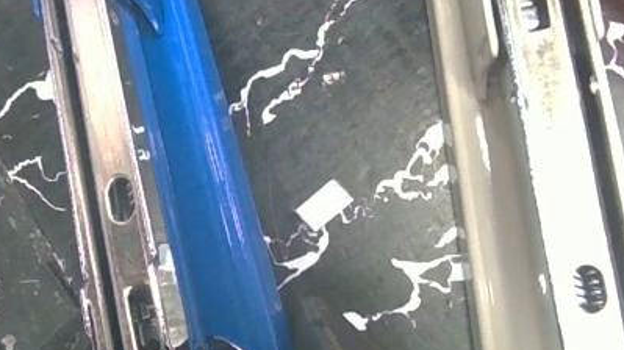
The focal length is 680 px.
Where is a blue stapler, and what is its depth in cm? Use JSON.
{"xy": [177, 291], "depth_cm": 11.7}
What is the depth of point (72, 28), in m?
0.135
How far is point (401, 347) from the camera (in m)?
0.156
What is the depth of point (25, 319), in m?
0.184
